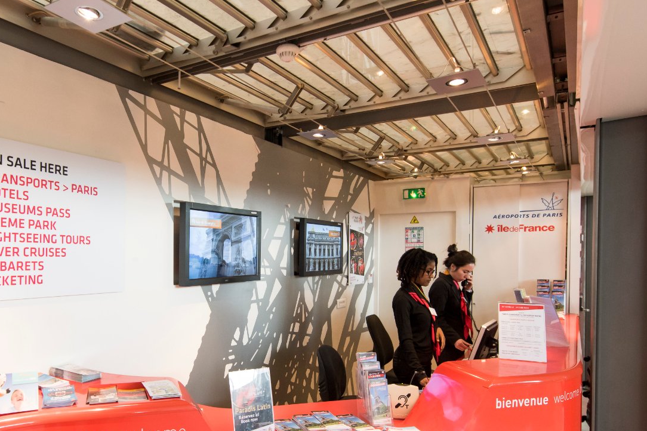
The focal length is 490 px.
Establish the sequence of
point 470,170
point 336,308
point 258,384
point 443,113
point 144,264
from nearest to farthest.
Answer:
point 258,384 < point 144,264 < point 443,113 < point 336,308 < point 470,170

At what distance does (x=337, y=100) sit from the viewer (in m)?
4.44

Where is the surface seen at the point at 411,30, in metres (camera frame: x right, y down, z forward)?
(0.50, -1.09, 3.21)

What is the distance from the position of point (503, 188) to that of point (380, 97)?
423 centimetres

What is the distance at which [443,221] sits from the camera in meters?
8.02

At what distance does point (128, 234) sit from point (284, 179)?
2249mm

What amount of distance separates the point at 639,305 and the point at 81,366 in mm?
3178

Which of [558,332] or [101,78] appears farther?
[558,332]

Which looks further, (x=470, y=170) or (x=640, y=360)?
(x=470, y=170)

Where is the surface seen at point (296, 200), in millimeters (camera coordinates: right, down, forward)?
(-321, -138, 5374)

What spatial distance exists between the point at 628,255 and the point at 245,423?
228 centimetres

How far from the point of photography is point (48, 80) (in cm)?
271

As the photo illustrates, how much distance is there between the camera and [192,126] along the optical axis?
3805 millimetres

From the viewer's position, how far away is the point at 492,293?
782cm

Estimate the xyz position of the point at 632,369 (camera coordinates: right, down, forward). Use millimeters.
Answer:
(1673, 864, 2835)

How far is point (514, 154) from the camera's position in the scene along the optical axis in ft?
22.4

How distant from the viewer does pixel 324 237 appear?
588 cm

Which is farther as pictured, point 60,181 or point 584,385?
point 584,385

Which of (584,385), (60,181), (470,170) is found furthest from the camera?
(470,170)

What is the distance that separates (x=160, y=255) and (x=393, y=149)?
358cm

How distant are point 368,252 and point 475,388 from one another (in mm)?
5361

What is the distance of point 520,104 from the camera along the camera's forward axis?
482 cm

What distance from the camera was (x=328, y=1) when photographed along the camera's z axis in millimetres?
2757
